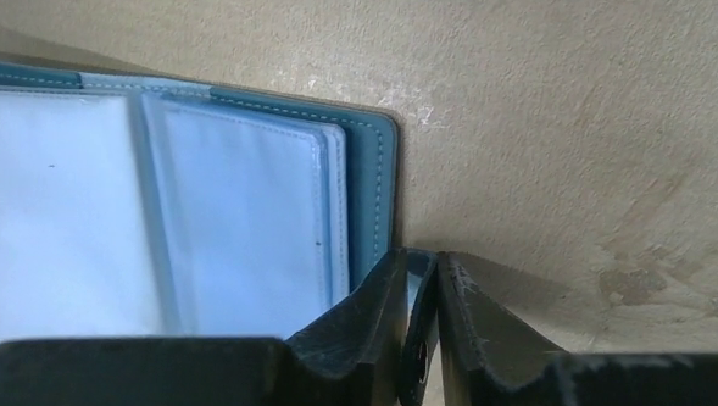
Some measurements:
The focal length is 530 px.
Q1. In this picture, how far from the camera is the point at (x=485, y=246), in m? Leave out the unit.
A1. 0.143

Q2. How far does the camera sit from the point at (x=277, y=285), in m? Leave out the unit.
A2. 0.167

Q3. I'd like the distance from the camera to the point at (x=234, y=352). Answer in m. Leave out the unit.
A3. 0.034

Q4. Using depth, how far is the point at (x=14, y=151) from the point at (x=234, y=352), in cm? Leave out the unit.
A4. 17.1

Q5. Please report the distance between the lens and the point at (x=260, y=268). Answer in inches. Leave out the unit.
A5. 6.6

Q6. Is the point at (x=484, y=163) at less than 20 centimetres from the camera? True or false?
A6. True.

